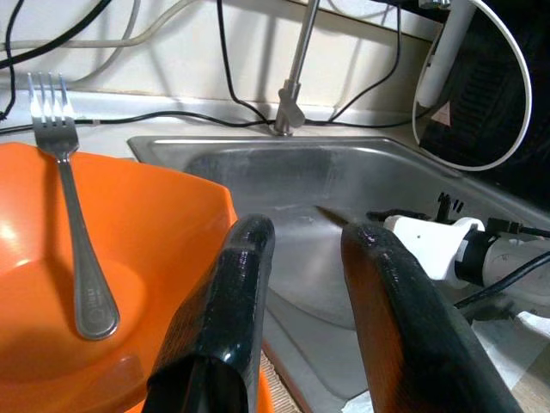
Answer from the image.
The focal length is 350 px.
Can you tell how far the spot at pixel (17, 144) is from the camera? 23.3 centimeters.
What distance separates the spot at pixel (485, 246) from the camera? 30.1 centimeters.
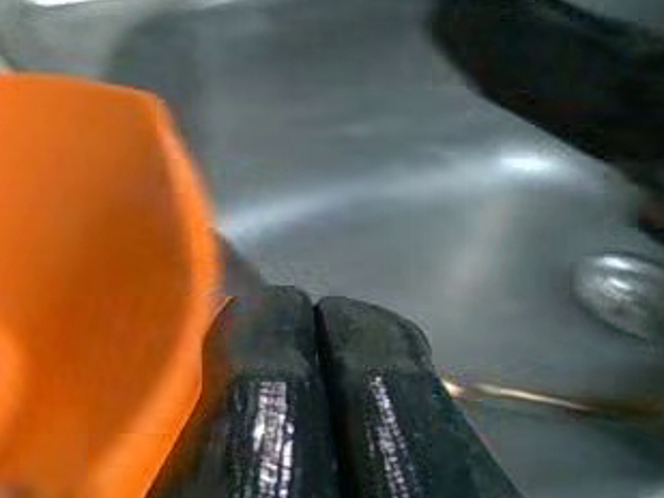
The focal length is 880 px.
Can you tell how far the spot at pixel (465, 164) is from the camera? 69.5 centimeters.
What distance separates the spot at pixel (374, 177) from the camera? 65.5 centimeters.
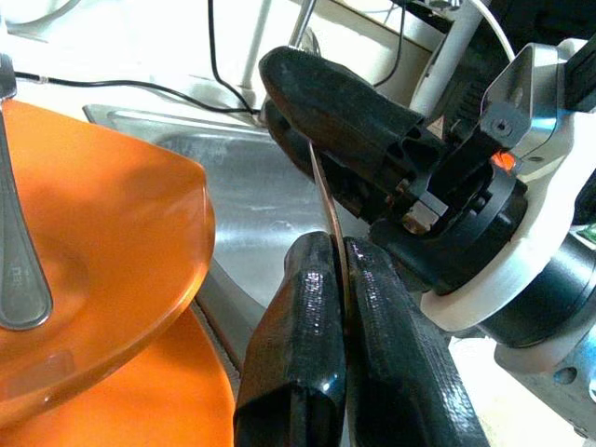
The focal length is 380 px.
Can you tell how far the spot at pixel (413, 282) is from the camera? 13.6 centimeters.
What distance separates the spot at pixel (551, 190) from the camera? 11.8 centimeters.
